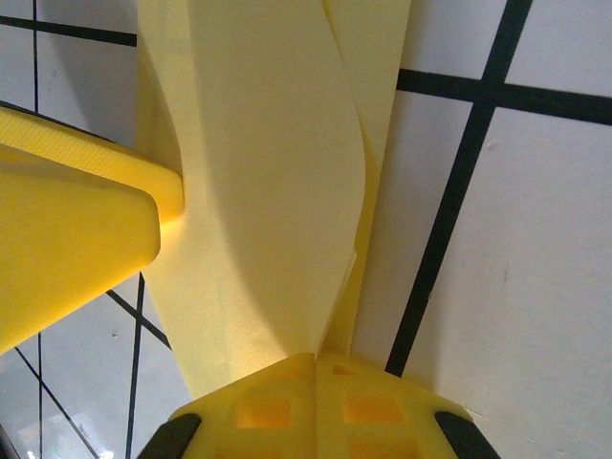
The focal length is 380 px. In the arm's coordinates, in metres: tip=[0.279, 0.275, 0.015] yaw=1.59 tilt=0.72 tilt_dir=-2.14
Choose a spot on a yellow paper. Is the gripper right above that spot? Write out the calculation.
Yellow paper: pixel (247, 274)
Going straight down, the gripper lands at: (324, 366)
Gap right in the image: about -0.023 m
Gap up in the image: about 0.022 m
Image right, in the arm's axes = (cos(yaw), sin(yaw)) = (cos(1.59), sin(1.59)) = (-0.019, 1.000)
Image up, in the arm's axes = (-sin(yaw), cos(yaw)) = (-1.000, -0.019)
Move = gap right * image right + gap up * image up = -0.023 * (-0.019, 1.000) + 0.022 * (-1.000, -0.019) = (-0.022, -0.023) m
Goal = tip + move = (0.279, 0.275) + (-0.022, -0.023) = (0.257, 0.252) m
Distance to move = sqrt((-0.022)^2 + (-0.023)^2) = 0.032 m
Lined up (within 0.02 m)? 0.032 >= 0.02, so no
